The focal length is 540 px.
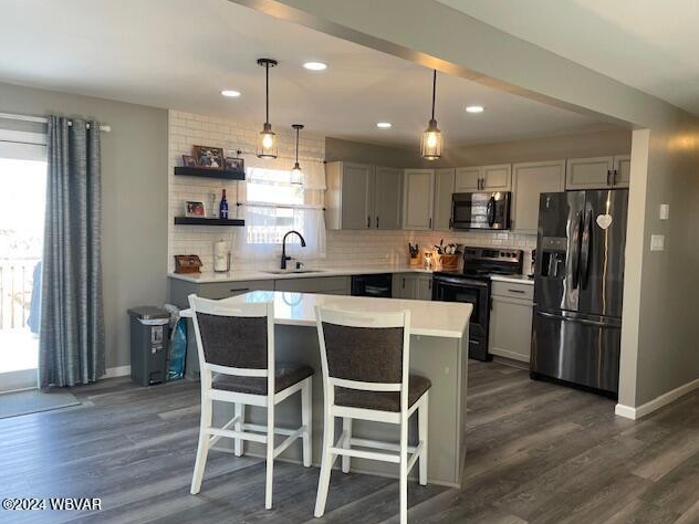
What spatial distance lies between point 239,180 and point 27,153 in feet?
6.02

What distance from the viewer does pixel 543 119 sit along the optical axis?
4871 mm

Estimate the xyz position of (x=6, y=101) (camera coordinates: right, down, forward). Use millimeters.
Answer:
(-2633, -1234, 4181)

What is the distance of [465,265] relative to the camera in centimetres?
648

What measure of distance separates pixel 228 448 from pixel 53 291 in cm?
213

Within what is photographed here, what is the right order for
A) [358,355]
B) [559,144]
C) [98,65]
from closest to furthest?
[358,355]
[98,65]
[559,144]

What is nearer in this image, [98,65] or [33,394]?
[98,65]

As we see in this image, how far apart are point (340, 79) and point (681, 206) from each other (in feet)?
9.70

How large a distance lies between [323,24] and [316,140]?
159 inches

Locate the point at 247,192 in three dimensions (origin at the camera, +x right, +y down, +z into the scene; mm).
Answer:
(-1043, -705, 5549)

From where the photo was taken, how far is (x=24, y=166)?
14.3 feet

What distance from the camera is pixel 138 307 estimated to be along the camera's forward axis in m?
4.76

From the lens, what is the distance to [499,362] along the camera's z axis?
5624 mm

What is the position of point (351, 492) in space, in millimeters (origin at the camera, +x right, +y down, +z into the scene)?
(9, 1196, 2816)

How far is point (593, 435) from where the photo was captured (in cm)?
372

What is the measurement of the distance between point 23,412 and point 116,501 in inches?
65.4

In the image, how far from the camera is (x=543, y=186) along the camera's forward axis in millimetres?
5486

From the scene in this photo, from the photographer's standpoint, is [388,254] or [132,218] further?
[388,254]

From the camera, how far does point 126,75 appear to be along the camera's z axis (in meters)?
3.83

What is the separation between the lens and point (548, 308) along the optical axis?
4.84 metres

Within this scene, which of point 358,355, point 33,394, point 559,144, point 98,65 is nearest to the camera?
point 358,355

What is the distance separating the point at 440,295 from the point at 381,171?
63.4 inches

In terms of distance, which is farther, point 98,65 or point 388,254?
point 388,254
